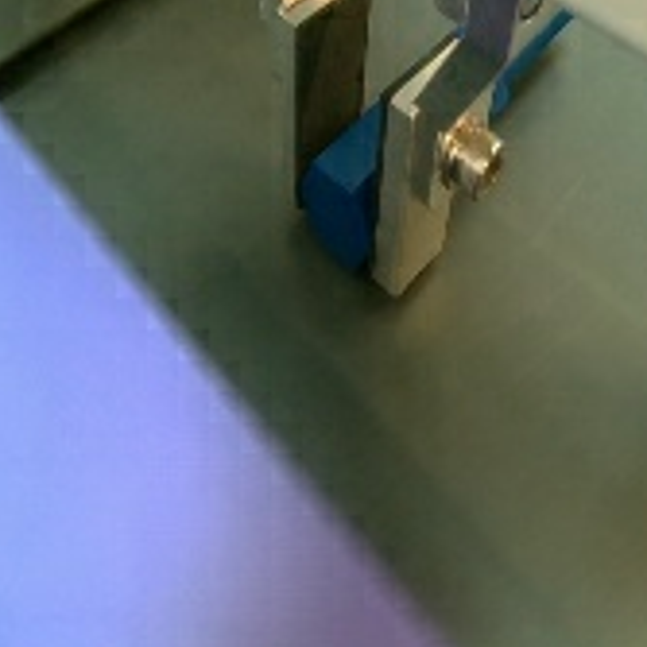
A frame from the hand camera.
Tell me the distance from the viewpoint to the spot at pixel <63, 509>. 6.5 centimeters
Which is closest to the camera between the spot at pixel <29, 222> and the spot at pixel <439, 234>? the spot at pixel <29, 222>
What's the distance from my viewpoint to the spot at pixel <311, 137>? 14.4 centimeters
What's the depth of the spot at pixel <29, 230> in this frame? 8.4 centimeters
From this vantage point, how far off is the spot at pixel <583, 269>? 14.8 centimeters
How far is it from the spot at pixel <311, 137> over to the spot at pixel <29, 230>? 7.5 centimeters
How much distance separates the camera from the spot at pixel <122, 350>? 7.5 centimeters
